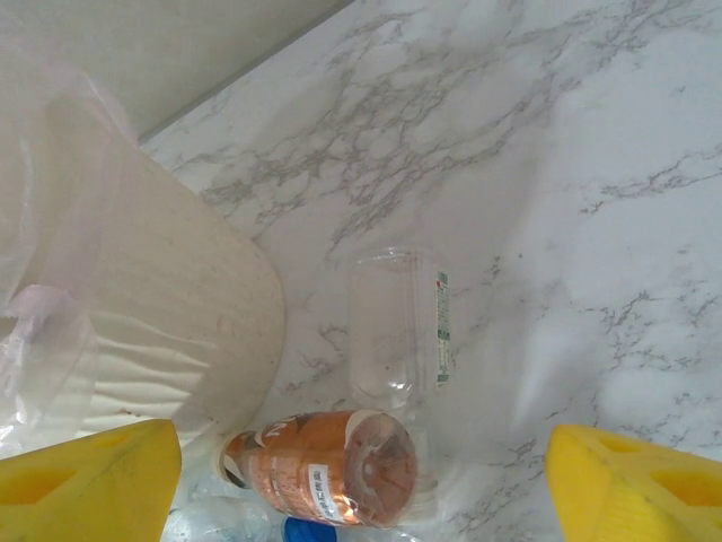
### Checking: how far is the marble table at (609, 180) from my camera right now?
305 mm, roughly.

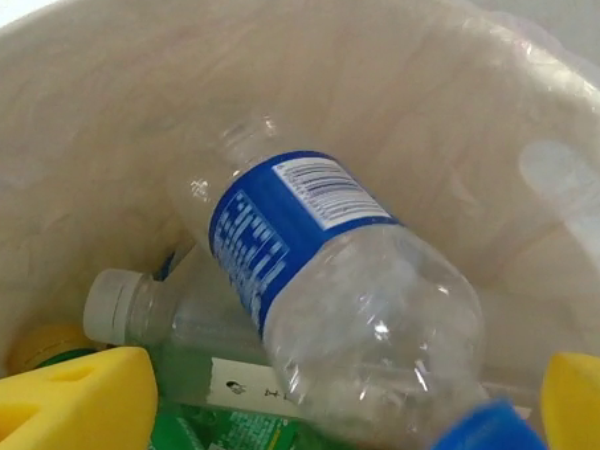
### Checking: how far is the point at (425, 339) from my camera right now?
140 mm, roughly.

